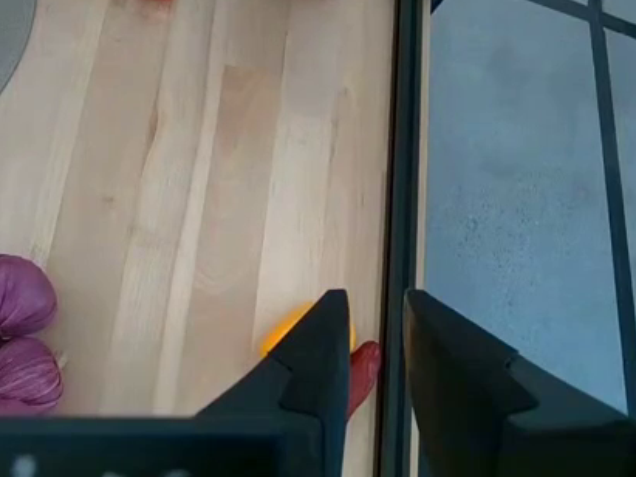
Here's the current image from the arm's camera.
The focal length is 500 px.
<question>From this vantage point, how far off is the surface at (260, 65)?
[A] 18 cm
[B] 41 cm
[C] 27 cm</question>
<answer>B</answer>
<question>Guess how far the surface at (585, 356) is from the lens.
[A] 78 cm
[B] 149 cm</question>
<answer>B</answer>
<question>What's the depth of the surface at (539, 199) in this frame?
[A] 157 cm
[B] 80 cm</question>
<answer>A</answer>
<question>If you stretched a string from the surface at (260, 65) straight to the surface at (632, 175), how long would it be?
[A] 354 cm
[B] 177 cm</question>
<answer>B</answer>
<question>Depth reading at the surface at (398, 383)?
[A] 37 cm
[B] 19 cm</question>
<answer>A</answer>
